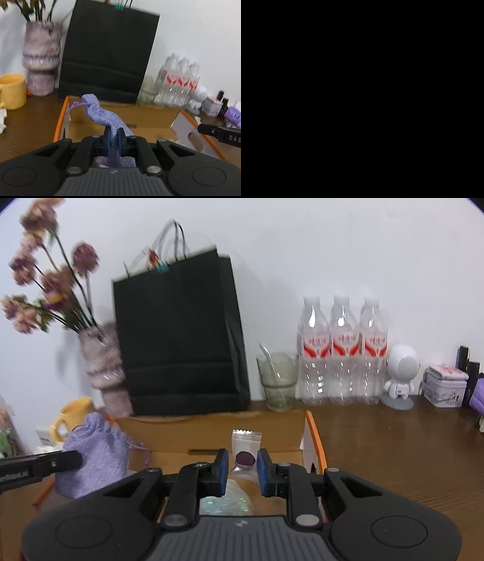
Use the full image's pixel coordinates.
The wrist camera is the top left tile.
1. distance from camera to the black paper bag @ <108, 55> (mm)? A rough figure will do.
377
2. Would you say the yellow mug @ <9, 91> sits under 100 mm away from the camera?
no
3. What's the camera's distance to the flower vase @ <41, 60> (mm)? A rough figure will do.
337
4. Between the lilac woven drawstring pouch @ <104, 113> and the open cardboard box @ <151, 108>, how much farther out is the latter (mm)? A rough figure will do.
227
